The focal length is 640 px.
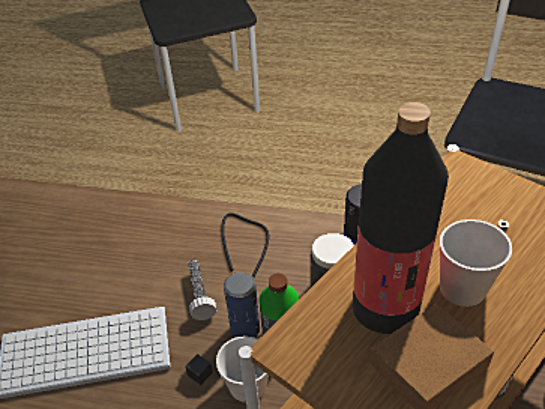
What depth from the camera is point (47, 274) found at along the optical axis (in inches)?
49.00

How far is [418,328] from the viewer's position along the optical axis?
78.2 cm

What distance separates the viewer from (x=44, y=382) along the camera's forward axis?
104.9 cm

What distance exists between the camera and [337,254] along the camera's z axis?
1.094 meters

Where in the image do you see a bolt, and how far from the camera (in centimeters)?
[201, 304], 111.6 centimeters

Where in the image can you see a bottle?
(398, 223)

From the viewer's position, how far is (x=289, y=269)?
4.022 ft

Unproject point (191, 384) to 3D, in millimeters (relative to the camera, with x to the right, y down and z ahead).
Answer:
(-137, 304, 1052)

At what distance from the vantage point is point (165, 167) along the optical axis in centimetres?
279.0

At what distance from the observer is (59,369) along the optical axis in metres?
1.064

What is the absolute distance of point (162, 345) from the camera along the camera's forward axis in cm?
109.5

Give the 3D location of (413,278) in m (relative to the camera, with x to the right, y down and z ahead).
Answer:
(0.163, 0.087, 0.748)
